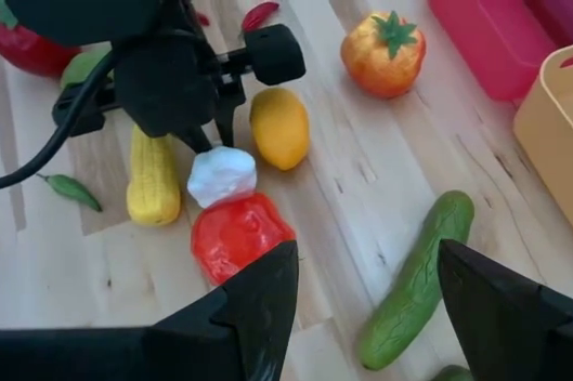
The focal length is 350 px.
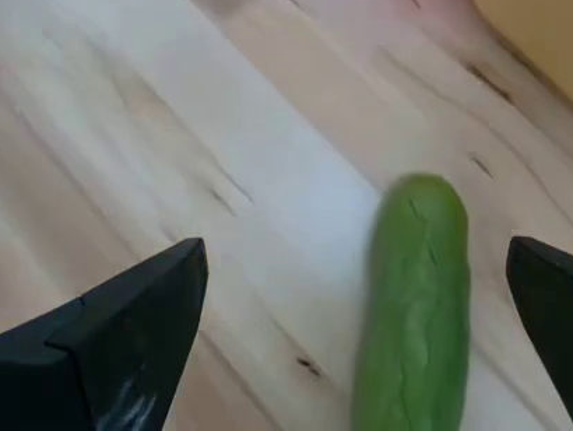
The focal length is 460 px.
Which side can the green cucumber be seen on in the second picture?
right
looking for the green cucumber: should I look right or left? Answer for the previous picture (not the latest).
right
